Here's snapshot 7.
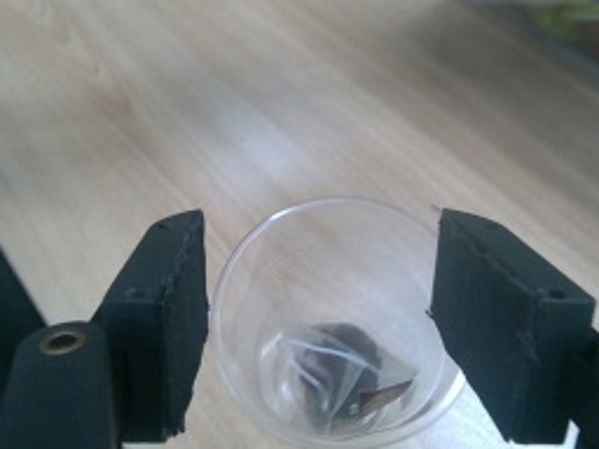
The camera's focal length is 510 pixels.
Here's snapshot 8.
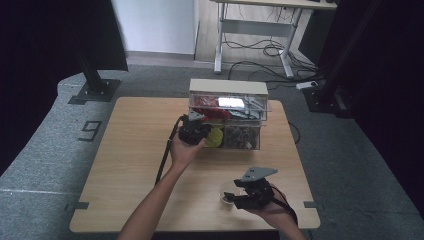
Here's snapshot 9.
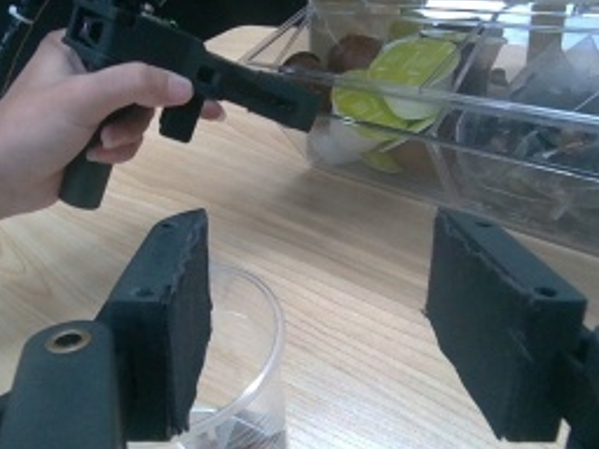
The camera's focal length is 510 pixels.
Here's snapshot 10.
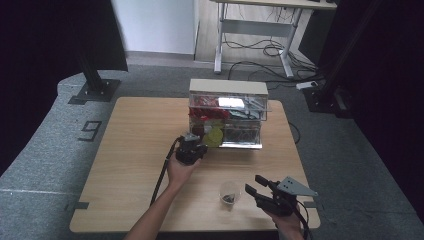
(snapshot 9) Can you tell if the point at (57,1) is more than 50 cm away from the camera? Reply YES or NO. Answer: NO
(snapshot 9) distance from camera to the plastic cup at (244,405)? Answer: 15.0 cm
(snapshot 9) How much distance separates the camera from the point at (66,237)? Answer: 38.4 cm
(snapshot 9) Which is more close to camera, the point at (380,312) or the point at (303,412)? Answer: the point at (303,412)
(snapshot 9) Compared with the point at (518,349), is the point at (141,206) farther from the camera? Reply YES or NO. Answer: YES
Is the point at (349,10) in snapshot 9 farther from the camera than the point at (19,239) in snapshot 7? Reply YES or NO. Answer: YES
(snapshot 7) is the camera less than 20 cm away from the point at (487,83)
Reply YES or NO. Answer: NO
